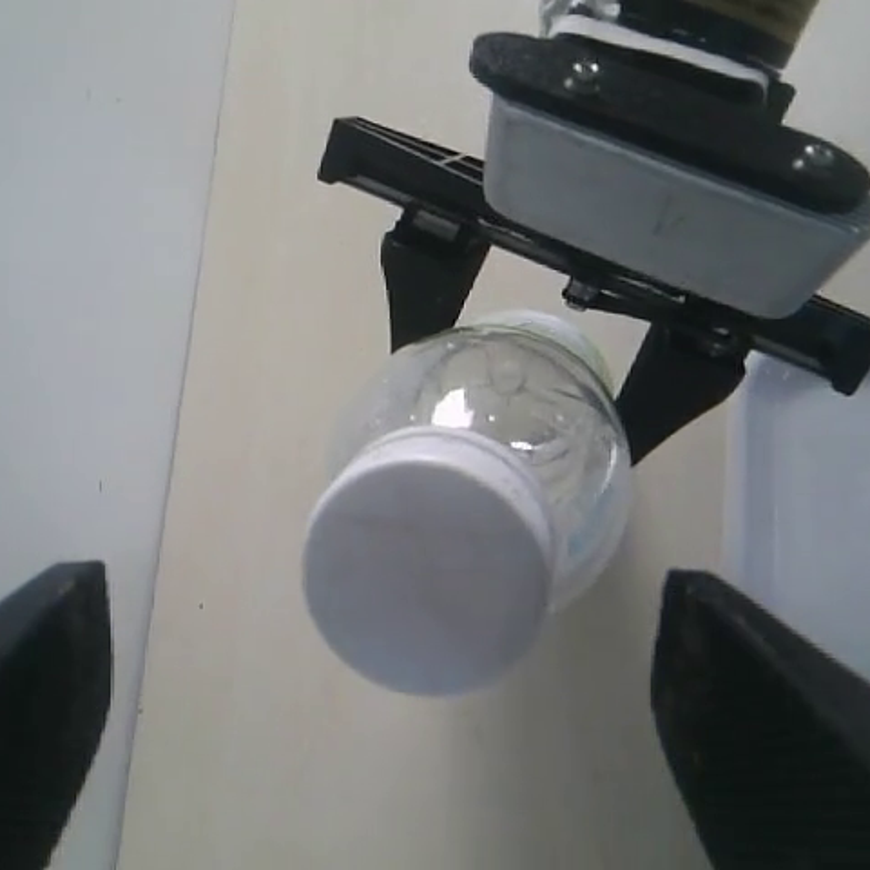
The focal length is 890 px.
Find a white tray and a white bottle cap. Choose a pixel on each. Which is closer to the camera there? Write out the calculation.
White tray: pixel (847, 488), depth ≈ 31.5 cm
White bottle cap: pixel (428, 544), depth ≈ 12.2 cm
Compare the depths: 12.2 < 31.5
Closer to the camera: white bottle cap
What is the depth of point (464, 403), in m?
0.170
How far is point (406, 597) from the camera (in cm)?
12.4
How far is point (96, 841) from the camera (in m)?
0.353
